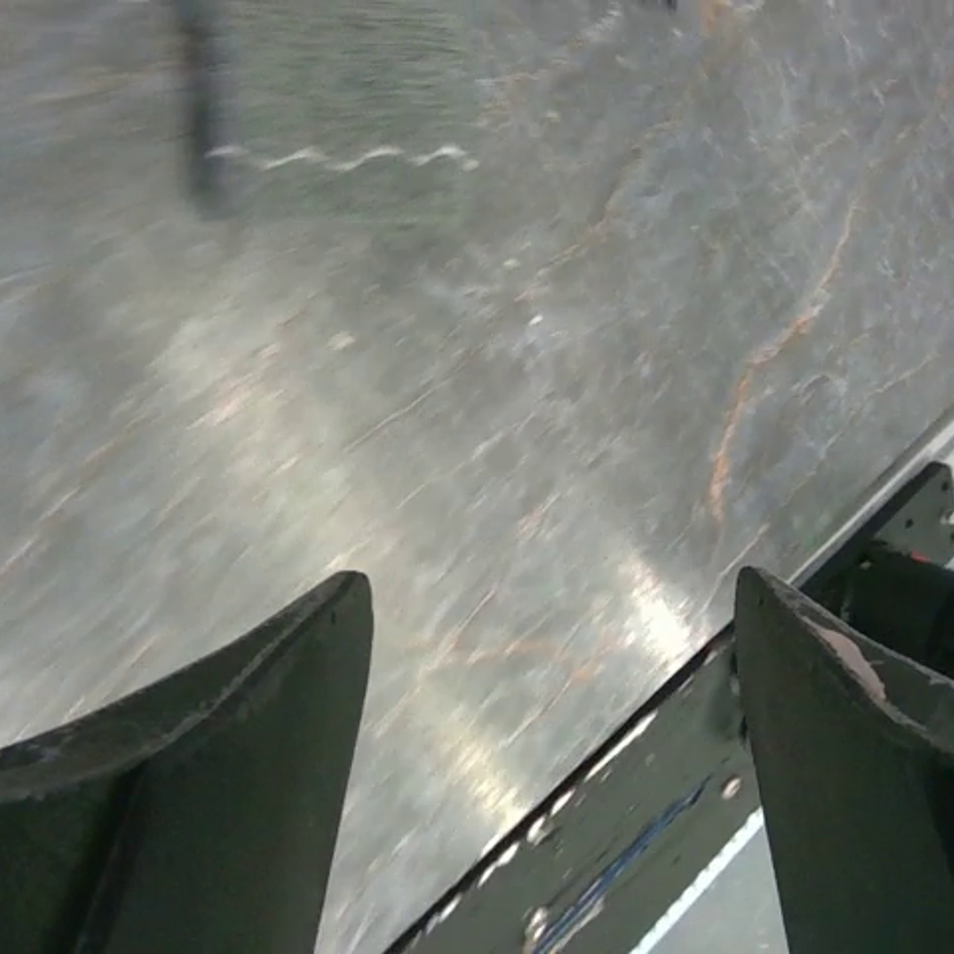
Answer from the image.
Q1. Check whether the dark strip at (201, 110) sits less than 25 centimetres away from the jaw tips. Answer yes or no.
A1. Yes.

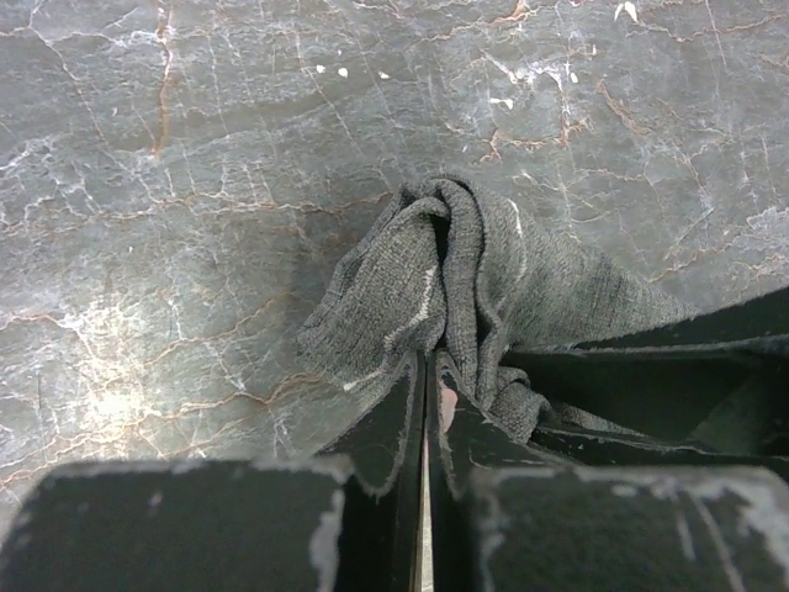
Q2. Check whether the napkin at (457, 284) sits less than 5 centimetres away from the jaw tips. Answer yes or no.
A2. Yes.

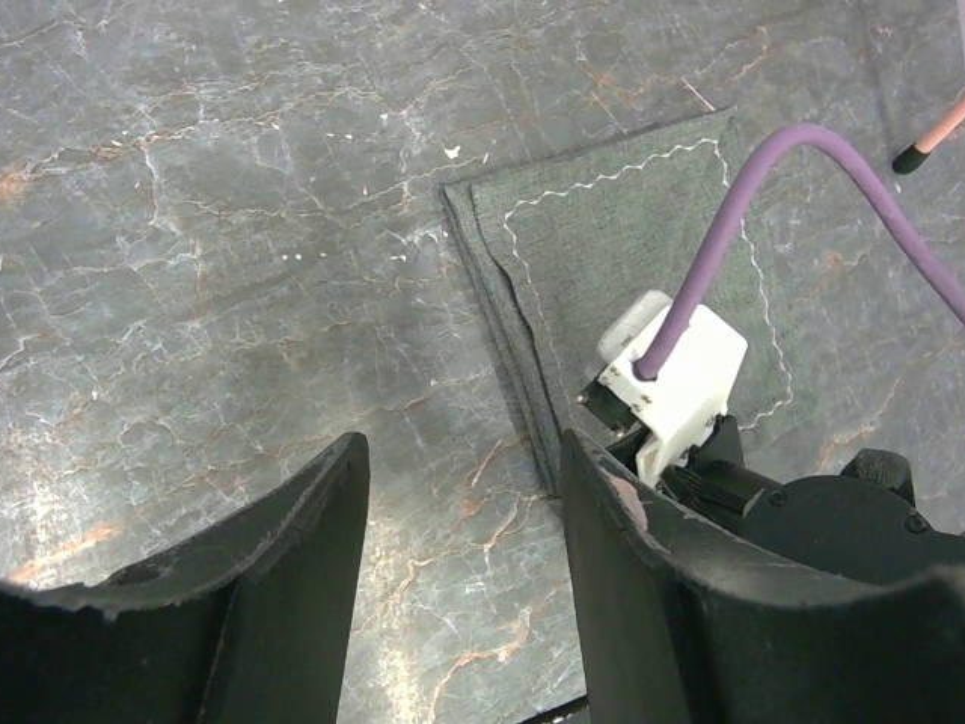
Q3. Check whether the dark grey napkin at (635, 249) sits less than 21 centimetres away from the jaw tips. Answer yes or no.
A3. No.

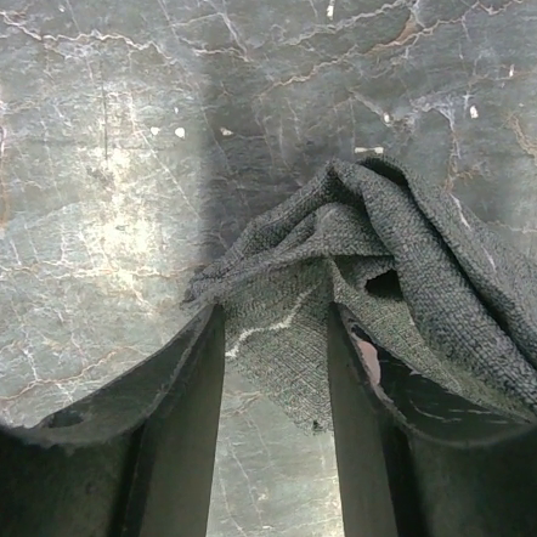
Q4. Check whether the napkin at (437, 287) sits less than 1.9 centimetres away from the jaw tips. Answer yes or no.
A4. No.

